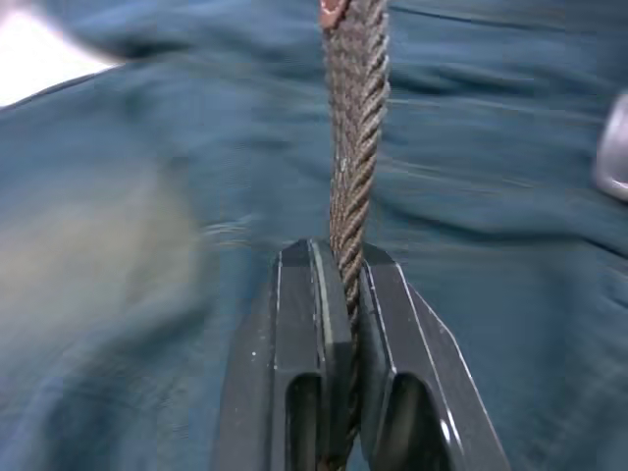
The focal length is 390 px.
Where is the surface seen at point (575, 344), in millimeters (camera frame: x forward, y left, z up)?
(144, -98, -42)

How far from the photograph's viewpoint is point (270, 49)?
232 millimetres

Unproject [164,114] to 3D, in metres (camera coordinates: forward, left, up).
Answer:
(0.253, 0.096, 0.078)

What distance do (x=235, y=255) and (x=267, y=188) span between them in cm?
3.9

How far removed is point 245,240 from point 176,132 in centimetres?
9.6

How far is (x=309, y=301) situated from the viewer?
6.7 centimetres

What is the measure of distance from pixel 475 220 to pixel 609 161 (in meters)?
0.06

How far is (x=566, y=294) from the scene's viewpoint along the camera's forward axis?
5.95 inches

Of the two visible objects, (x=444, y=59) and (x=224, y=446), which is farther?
(x=444, y=59)

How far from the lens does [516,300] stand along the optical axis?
0.16 m

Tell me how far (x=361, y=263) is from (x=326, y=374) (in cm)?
2.2

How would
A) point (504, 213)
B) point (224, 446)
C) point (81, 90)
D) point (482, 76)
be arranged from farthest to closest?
point (81, 90) > point (482, 76) > point (504, 213) > point (224, 446)

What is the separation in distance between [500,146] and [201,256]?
0.16m

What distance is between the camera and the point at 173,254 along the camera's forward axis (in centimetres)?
21.8

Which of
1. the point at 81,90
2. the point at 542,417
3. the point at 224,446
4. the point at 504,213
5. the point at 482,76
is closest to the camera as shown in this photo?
the point at 224,446

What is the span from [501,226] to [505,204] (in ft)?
0.03

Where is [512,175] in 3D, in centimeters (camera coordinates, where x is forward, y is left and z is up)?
(17.3, -9.0, 2.6)

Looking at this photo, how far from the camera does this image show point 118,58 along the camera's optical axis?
30.2 centimetres

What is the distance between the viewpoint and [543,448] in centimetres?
13.6

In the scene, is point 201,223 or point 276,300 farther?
point 201,223

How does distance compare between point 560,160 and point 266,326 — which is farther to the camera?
point 560,160

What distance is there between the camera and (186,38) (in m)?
0.27

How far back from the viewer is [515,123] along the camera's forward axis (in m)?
0.18
